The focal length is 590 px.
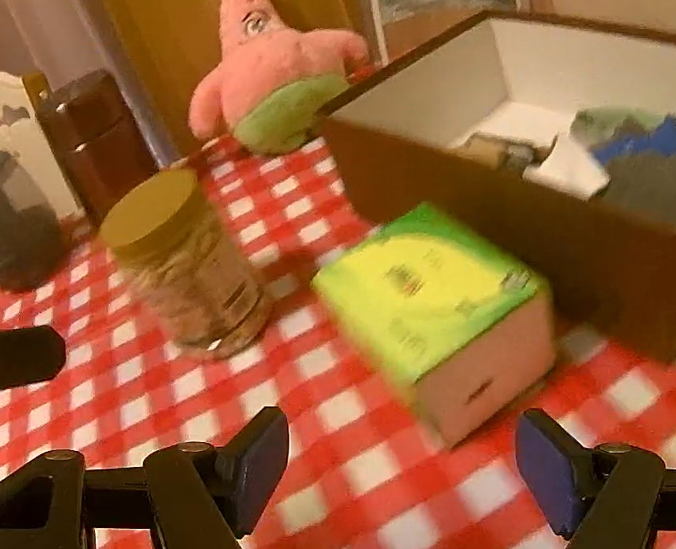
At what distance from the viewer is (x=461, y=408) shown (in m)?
0.342

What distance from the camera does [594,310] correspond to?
0.369 metres

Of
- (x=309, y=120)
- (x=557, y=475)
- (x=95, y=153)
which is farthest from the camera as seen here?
(x=309, y=120)

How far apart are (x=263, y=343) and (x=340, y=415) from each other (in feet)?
0.373

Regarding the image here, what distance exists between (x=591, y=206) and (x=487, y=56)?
0.364 metres

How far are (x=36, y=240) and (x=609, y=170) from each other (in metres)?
0.651

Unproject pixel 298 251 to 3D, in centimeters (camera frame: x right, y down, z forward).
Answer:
(-3.8, -2.2, 57.7)

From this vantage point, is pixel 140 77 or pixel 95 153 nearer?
pixel 95 153

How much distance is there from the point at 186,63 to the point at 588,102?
52.6 cm

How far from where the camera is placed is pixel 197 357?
504mm

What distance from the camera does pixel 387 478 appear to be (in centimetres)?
36.4

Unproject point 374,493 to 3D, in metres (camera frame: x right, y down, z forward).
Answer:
(0.021, 0.137, 0.359)

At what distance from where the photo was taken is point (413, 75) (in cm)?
56.4

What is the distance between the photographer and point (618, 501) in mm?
73

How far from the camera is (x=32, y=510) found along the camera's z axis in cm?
7.7

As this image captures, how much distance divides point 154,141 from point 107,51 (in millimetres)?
831

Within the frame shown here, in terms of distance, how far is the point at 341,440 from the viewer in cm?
39.8

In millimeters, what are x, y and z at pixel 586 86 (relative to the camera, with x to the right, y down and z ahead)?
(246, -191, 546)

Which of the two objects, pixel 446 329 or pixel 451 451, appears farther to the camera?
pixel 451 451

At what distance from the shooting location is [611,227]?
304 mm

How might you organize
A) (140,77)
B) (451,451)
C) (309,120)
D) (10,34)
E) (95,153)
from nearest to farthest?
1. (451,451)
2. (95,153)
3. (309,120)
4. (140,77)
5. (10,34)

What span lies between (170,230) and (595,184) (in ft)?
1.034

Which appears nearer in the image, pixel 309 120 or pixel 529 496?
pixel 529 496
